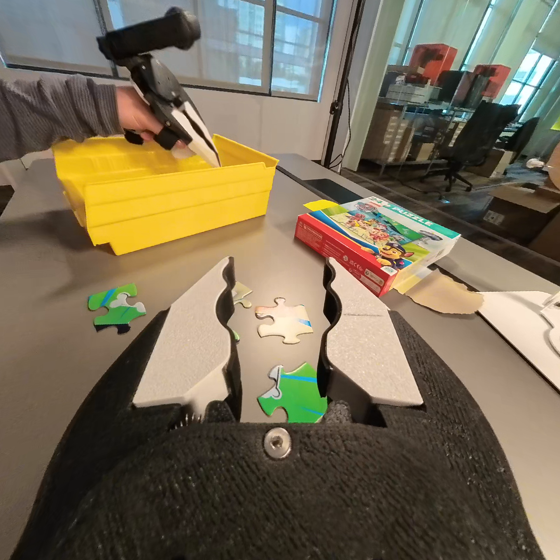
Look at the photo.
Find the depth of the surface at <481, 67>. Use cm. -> 358.5 cm
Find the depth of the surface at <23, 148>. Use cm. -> 31.3 cm
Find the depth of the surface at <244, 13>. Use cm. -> 228.9 cm
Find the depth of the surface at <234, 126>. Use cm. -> 272.3 cm
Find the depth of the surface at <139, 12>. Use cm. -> 195.2 cm
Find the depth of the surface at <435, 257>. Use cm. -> 37.6 cm
